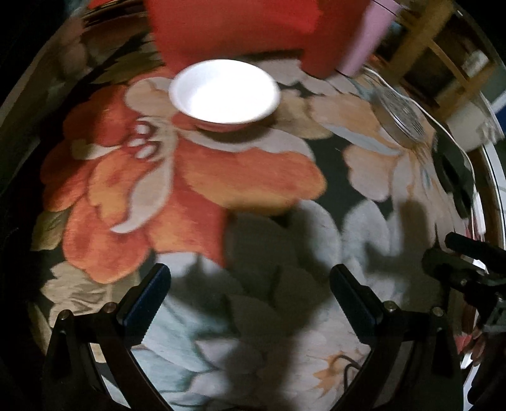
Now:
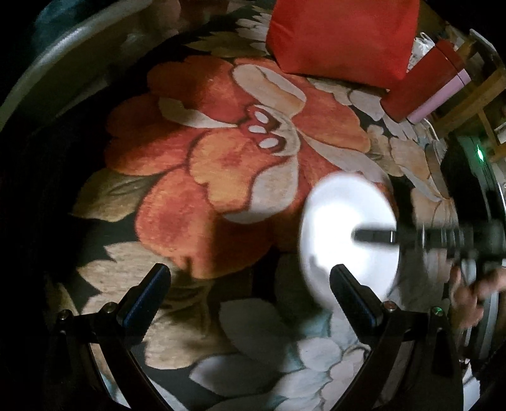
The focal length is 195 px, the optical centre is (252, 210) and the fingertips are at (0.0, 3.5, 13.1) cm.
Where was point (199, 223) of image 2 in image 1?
[97, 238]
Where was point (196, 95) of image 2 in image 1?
[94, 129]
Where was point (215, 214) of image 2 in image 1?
[106, 229]
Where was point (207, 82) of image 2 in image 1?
[103, 113]
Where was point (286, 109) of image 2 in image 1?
[166, 111]
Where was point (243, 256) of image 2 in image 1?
[129, 260]
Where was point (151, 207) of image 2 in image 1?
[70, 232]
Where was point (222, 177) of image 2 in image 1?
[108, 196]
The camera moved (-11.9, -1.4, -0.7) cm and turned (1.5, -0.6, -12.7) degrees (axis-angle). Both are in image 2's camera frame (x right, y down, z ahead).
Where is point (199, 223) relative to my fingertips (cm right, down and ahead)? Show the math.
Same point in image 1: (97, 238)
Lens distortion: too large to triangulate
Depth by eye ≈ 16.4 cm
Right of the camera = (x − centre x) × depth ÷ focal length = (199 − 252) × 16.4 ÷ 195 = -4.5 cm
Down from the camera = (y − centre y) × depth ÷ focal length = (223 − 210) × 16.4 ÷ 195 = 1.1 cm
From the fingertips = (right, down, depth) − fingertips = (-4.5, 1.1, 16.4) − (0.0, 3.5, 13.1) = (-4.5, -2.4, 3.3) cm
Between the fingers? no
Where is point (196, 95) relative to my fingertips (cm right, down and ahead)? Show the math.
Same point in image 1: (94, 129)
Lens distortion: too large to triangulate
Depth by eye ≈ 19.7 cm
Right of the camera ≈ -6.6 cm
Down from the camera ≈ -13.8 cm
From the fingertips = (right, down, depth) − fingertips = (-6.6, -13.8, 19.7) − (0.0, 3.5, 13.1) = (-6.6, -17.3, 6.6) cm
Between the fingers? no
